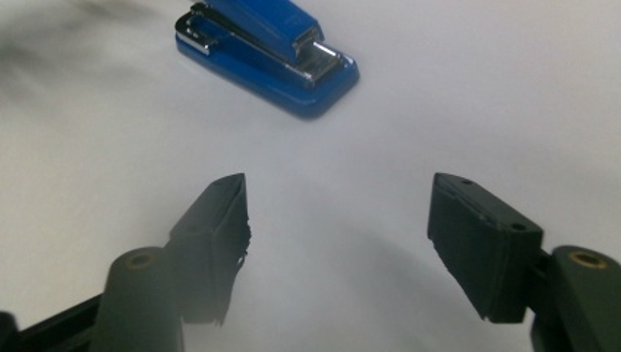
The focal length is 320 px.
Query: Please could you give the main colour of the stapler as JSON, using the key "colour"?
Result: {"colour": "blue"}
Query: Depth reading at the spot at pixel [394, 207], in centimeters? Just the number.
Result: 14
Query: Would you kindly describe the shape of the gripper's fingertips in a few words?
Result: Blocky, tapered wedges
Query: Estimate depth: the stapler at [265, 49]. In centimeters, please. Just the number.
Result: 18
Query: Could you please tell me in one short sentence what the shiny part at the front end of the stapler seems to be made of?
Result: It seems to be made of metal.
